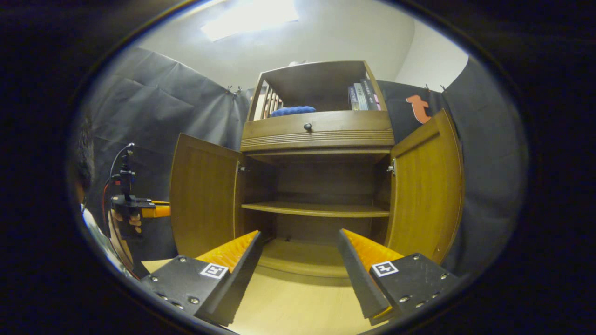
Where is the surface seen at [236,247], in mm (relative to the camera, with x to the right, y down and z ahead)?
(-53, 73, 103)

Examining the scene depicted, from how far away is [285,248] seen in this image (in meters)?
0.712

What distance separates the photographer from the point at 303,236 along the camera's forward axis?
2.610 ft

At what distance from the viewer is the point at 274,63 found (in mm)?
1562

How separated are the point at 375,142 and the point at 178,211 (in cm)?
61.3

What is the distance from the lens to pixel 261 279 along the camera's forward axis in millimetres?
445

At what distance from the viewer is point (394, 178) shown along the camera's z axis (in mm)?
383

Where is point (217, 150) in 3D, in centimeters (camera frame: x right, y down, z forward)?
(-26.6, -7.8, 43.0)

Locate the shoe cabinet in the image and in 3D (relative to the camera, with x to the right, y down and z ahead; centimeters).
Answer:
[321,139], at (7.3, -11.6, 47.0)

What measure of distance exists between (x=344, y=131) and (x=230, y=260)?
0.475m

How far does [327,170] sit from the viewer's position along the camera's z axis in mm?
819

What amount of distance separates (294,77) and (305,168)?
63.5 centimetres

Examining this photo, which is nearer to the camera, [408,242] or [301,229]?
[408,242]

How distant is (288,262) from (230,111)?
1236 millimetres

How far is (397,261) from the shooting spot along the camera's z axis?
6.3 cm

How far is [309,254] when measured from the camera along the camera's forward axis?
643 millimetres

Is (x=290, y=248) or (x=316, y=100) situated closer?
(x=290, y=248)
